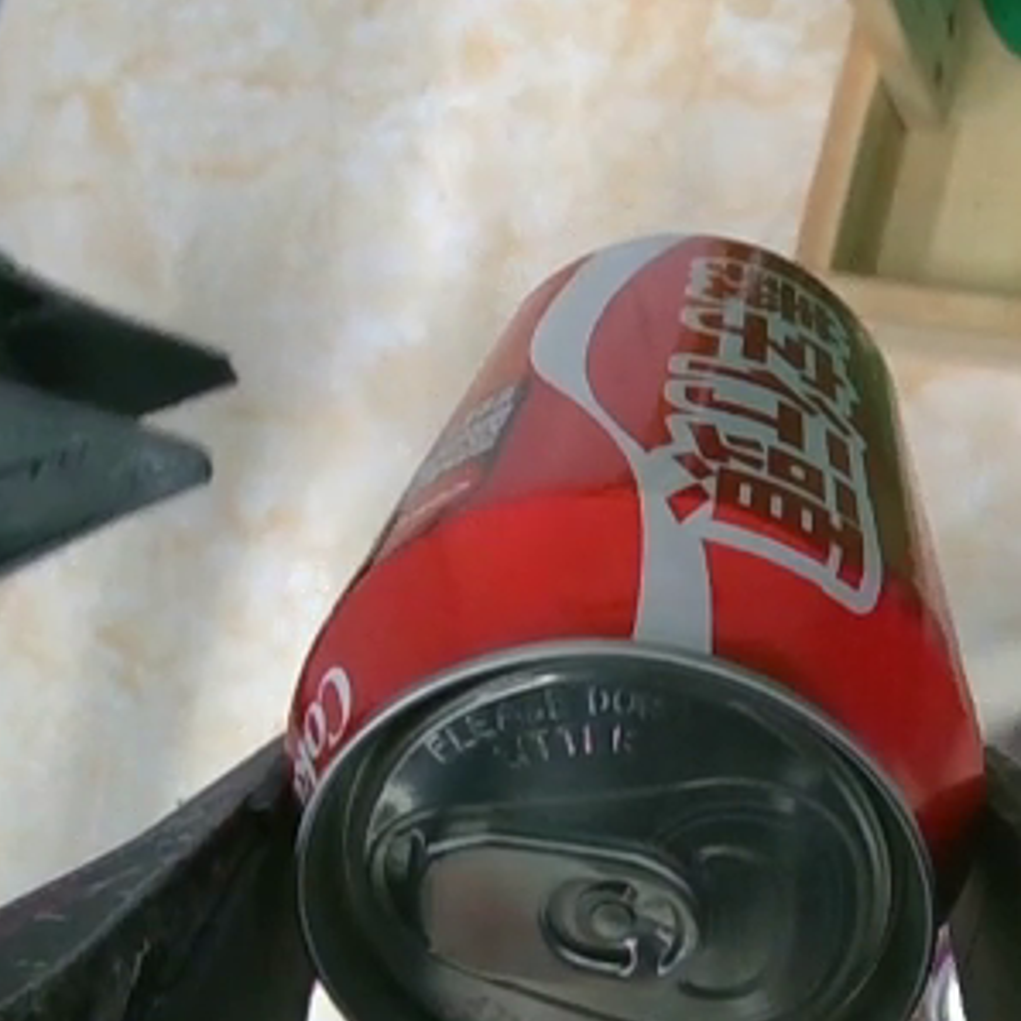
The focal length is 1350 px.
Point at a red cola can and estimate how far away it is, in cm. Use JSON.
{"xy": [635, 745], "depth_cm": 11.2}
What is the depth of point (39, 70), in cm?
75.1
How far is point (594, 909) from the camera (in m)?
0.12
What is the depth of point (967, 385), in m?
0.54
